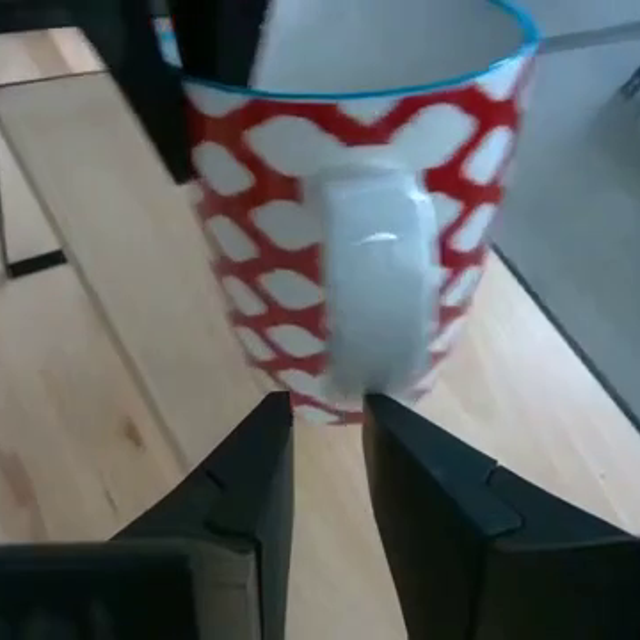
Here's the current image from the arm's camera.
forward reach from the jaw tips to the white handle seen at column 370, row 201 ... 0.8 cm.
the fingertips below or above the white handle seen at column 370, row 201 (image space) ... Below.
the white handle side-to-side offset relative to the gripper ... Right: 0.4 cm.
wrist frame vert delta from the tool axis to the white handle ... Up: 3.9 cm.
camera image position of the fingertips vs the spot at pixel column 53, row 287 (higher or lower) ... Lower.
